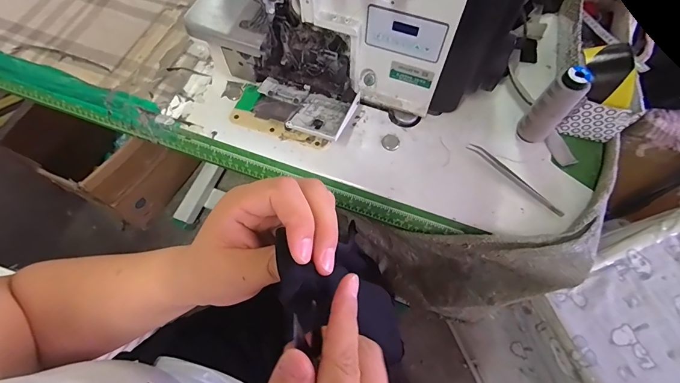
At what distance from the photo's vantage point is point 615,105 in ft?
1.37

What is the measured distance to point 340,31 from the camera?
1.340ft

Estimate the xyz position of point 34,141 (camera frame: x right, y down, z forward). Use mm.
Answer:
(-889, -145, 1003)

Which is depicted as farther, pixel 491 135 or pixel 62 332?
pixel 491 135

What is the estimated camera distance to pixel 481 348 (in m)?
1.04

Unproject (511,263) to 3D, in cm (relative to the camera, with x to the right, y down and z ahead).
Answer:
(21.3, 8.9, 42.8)

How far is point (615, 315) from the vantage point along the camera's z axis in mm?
664

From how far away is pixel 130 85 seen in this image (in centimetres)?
51.6

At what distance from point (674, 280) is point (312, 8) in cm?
86.5

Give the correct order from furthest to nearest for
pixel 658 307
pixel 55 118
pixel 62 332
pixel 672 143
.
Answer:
pixel 55 118
pixel 672 143
pixel 658 307
pixel 62 332

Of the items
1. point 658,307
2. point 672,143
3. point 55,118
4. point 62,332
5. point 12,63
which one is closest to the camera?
point 62,332

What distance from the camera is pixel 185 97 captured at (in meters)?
0.51

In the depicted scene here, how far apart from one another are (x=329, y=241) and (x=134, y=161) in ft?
3.37

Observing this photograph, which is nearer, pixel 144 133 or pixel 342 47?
pixel 342 47

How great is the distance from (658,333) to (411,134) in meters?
0.64

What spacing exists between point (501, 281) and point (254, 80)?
1.581 ft

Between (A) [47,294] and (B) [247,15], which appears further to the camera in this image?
(B) [247,15]

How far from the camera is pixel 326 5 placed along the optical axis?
0.39m

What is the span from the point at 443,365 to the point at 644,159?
0.85m

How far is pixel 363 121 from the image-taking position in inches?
19.32

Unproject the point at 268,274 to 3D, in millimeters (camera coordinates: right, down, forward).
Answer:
(-41, 48, 196)

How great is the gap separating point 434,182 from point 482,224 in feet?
0.26

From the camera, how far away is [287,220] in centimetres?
17.7
